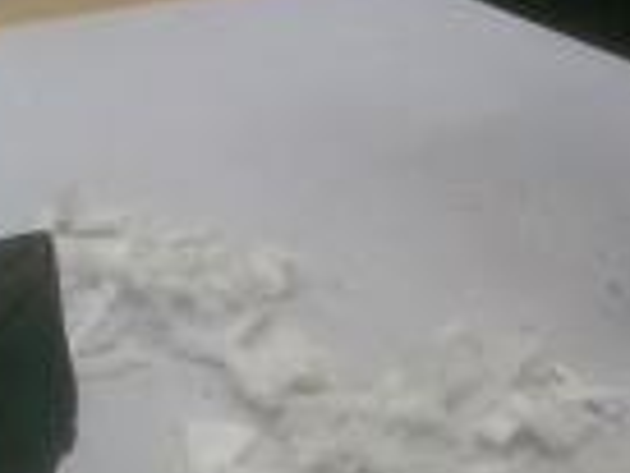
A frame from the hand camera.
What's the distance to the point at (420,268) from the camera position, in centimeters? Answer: 34.3
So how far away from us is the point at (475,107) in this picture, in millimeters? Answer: 477
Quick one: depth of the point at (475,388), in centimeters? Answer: 28.8
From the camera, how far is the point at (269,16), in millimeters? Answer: 545
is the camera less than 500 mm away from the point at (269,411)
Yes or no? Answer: yes
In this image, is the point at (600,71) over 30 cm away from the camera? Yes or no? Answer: yes
